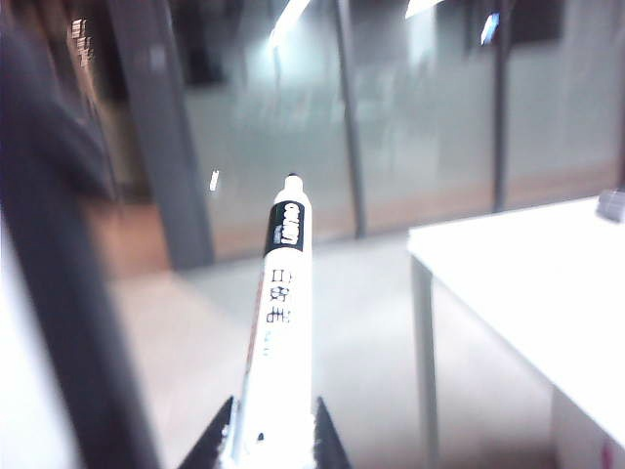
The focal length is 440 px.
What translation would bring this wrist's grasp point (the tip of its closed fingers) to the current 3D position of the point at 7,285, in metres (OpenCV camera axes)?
(-0.135, -0.013, 0.111)

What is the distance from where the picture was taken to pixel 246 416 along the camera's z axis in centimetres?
8.8

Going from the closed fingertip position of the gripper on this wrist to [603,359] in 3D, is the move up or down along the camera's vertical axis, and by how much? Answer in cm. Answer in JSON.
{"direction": "down", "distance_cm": 12.9}

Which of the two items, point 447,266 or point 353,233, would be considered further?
point 353,233

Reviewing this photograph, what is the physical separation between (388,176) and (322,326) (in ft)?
4.11

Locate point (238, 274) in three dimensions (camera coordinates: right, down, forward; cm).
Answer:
(-52.6, 27.1, 293.7)

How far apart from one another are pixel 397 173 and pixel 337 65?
801mm

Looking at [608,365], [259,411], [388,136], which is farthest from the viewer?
[388,136]

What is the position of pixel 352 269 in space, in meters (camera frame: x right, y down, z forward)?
(0.217, 0.231, 2.838)

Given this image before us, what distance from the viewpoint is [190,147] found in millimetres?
2782

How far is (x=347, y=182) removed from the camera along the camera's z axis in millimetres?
2989

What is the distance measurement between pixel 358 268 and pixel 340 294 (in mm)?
359

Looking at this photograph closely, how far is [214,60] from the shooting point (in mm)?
2647

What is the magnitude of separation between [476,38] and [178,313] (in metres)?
2.44

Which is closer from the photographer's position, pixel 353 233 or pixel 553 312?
pixel 553 312

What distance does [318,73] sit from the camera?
9.011 ft

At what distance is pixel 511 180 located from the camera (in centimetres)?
311.2

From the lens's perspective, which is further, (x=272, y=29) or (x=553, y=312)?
(x=272, y=29)

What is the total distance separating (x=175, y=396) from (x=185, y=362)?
0.23 m

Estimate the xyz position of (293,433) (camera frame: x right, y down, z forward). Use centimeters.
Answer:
(-0.5, 3.9, 8.7)

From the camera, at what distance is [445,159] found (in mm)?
3017

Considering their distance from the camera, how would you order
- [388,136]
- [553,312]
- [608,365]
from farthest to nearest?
[388,136] > [553,312] > [608,365]

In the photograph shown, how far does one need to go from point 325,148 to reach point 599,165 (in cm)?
195.6

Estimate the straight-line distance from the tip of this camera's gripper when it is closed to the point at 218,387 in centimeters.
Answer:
187.9

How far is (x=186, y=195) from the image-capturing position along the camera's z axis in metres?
2.87

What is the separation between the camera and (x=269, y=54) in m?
2.67

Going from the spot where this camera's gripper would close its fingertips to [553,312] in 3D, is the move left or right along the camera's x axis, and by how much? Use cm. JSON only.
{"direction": "right", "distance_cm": 38.1}
